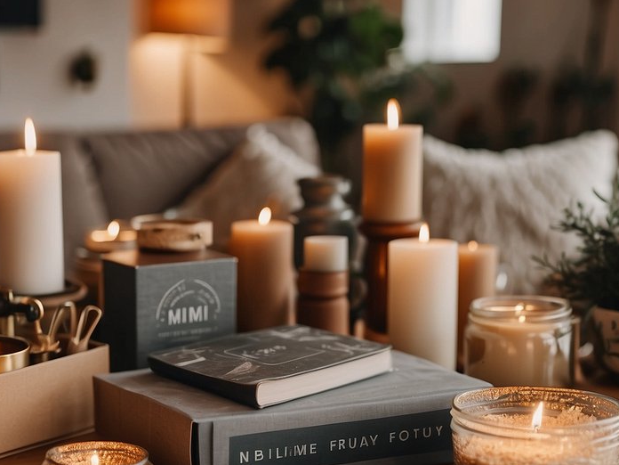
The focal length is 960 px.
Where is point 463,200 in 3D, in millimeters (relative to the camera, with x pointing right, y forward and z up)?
(373, 2335, 76)

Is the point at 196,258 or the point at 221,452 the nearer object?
the point at 221,452

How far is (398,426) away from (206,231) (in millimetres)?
413

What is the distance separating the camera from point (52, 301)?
1.12 m

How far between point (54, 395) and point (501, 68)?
3.75 metres

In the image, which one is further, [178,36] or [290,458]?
[178,36]

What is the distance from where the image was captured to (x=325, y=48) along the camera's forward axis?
4529mm

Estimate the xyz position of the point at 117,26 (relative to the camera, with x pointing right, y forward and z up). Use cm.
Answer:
(-93, 469, 99)

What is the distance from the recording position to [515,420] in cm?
87

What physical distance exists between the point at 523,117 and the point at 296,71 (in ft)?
3.62

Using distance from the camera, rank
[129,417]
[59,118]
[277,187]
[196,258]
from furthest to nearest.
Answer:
[59,118] → [277,187] → [196,258] → [129,417]

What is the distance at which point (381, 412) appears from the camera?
91 centimetres

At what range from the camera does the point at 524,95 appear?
14.1 ft

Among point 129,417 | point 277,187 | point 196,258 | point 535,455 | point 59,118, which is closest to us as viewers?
point 535,455

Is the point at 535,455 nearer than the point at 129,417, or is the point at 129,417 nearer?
the point at 535,455

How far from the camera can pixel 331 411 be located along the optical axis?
88 centimetres

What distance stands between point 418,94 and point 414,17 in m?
0.46

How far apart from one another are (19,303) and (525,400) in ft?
1.86

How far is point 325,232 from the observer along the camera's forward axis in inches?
55.3

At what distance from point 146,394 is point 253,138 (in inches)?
73.8

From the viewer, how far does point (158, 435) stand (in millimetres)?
877

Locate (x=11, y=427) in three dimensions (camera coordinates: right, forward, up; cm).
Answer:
(-30, 95, -19)

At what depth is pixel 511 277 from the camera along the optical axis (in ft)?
7.25
